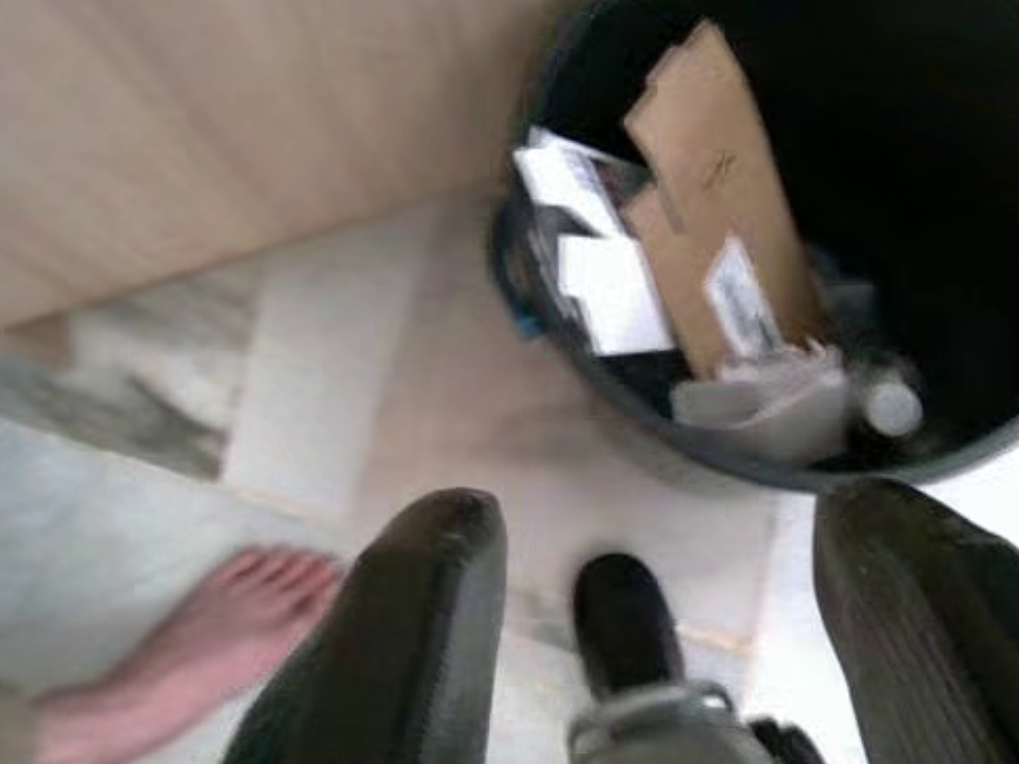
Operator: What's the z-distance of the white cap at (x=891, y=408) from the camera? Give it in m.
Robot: Approx. 0.504 metres
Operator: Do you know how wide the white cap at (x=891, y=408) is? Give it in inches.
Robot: Approx. 1.5 inches
